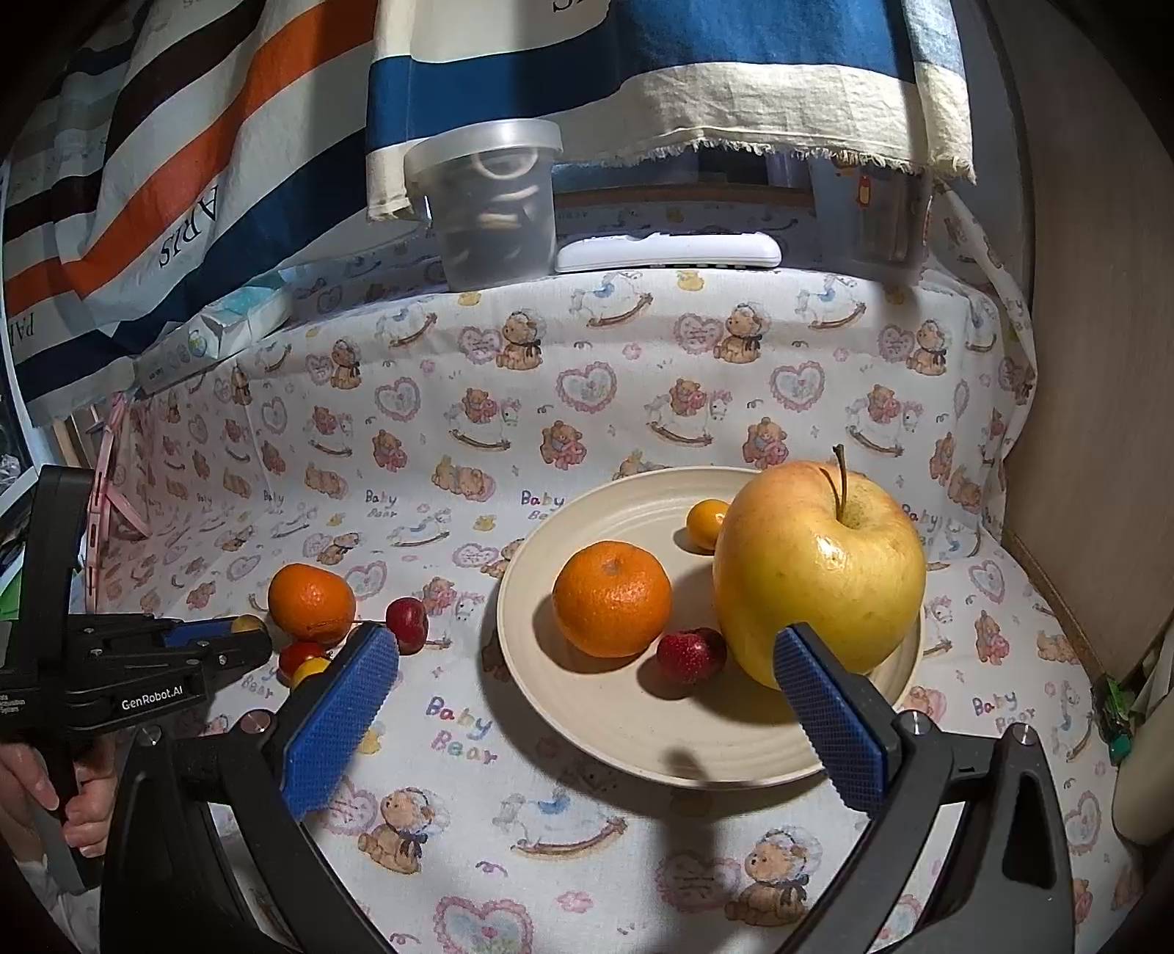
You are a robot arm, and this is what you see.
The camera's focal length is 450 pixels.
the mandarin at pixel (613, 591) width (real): 4.8 cm
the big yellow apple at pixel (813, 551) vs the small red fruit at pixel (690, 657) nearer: the big yellow apple
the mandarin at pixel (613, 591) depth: 17.2 cm
